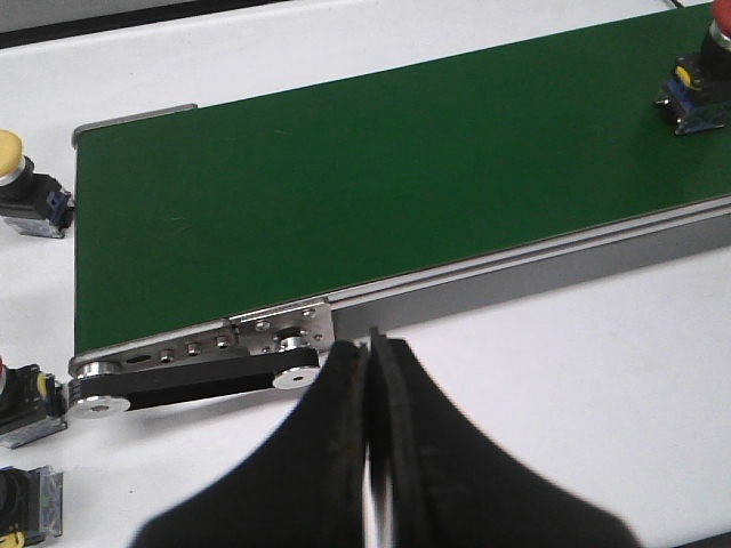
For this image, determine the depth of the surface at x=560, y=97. 356mm.
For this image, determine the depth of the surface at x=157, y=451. 322mm.
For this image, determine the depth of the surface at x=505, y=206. 315mm.
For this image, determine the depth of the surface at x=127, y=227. 316mm.
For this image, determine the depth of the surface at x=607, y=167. 327mm.
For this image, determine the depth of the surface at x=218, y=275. 298mm.
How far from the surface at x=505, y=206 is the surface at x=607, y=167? 67mm.
